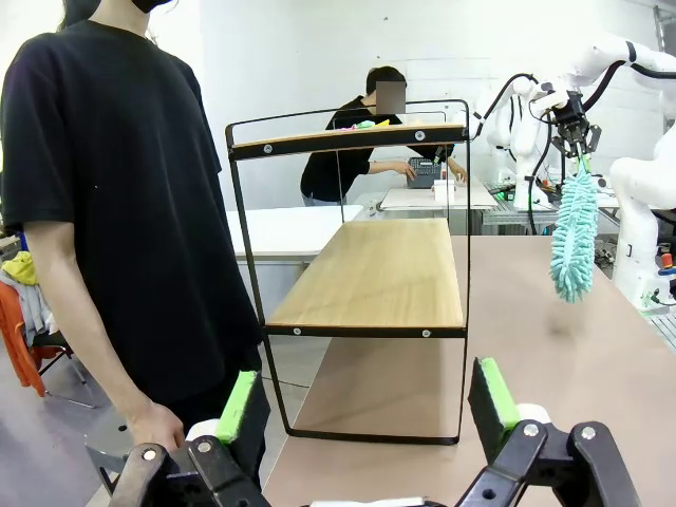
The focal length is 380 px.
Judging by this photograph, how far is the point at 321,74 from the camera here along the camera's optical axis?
318.6 cm

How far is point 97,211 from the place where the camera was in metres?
0.409

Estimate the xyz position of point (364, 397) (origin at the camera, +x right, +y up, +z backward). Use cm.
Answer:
(2.4, -17.0, -49.8)

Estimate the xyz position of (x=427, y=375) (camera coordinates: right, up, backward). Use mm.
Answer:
(116, -149, -528)

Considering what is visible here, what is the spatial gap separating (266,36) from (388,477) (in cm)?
289.0

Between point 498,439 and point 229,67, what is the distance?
2.327 metres

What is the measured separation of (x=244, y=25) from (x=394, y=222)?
2137mm

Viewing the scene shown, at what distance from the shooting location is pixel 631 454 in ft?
1.047

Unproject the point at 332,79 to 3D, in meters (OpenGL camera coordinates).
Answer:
(-0.135, 1.764, -3.196)

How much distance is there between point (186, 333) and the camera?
1.744 feet

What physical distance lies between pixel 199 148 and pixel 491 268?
2.248 feet

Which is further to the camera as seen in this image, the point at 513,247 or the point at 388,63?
the point at 388,63

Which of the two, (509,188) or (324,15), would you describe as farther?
(324,15)

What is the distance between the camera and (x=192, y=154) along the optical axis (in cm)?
57.4

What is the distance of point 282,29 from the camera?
269.2 cm

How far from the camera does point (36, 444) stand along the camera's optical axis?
130.1cm

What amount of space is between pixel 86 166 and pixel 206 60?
5.466ft

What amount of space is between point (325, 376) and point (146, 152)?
410 mm

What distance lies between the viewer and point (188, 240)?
0.568 metres

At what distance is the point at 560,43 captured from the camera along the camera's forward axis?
2683 millimetres

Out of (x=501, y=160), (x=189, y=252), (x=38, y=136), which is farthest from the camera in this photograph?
(x=501, y=160)

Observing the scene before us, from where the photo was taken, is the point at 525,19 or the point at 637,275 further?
the point at 525,19

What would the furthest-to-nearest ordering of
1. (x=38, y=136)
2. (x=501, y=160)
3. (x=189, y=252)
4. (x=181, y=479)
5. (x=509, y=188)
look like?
1. (x=501, y=160)
2. (x=509, y=188)
3. (x=189, y=252)
4. (x=38, y=136)
5. (x=181, y=479)
